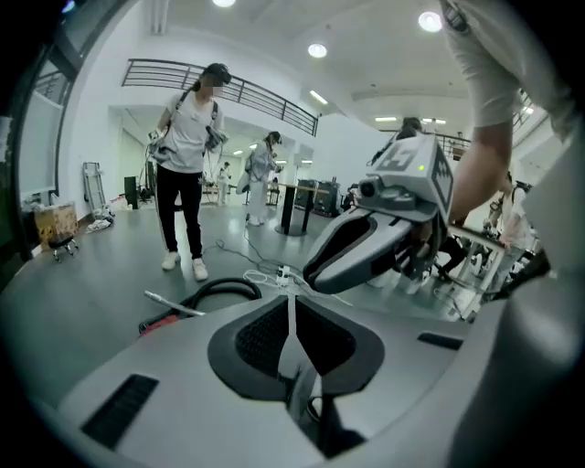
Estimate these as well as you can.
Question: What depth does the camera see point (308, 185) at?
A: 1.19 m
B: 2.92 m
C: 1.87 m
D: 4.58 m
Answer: D

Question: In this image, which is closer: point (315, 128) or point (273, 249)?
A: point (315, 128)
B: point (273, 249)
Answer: B

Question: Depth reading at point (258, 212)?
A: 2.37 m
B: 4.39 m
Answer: A

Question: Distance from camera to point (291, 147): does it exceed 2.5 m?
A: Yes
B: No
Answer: A

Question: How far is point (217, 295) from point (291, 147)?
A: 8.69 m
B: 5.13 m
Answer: B

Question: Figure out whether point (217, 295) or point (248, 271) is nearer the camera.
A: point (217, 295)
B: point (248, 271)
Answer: A

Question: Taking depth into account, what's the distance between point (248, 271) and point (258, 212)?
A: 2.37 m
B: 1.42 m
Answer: B

